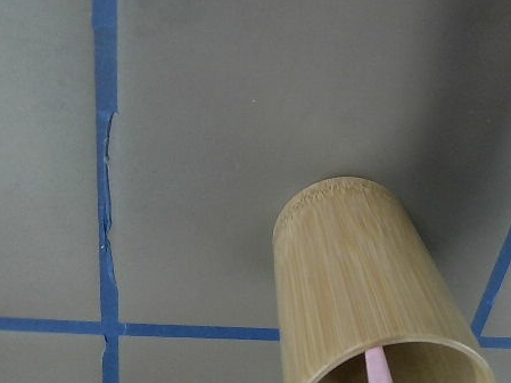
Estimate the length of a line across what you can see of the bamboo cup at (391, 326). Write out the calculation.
Actual span ≈ 7.6 cm
Opposite edges: (281, 337), (464, 320)
Apparent span = sqrt((464 - 281)^2 + (337 - 320)^2) = 184 px
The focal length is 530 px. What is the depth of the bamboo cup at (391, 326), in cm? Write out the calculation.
Depth = focal length * actual span / apparent span = 530 * 7.6 / 184 = 21.9 cm
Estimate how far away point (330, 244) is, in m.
0.238
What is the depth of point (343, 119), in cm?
27.4
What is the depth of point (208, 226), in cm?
29.5
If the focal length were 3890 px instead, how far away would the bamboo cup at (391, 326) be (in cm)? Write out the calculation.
Depth = focal length * actual span / apparent span = 3890 * 7.6 / 184 = 160.7 cm
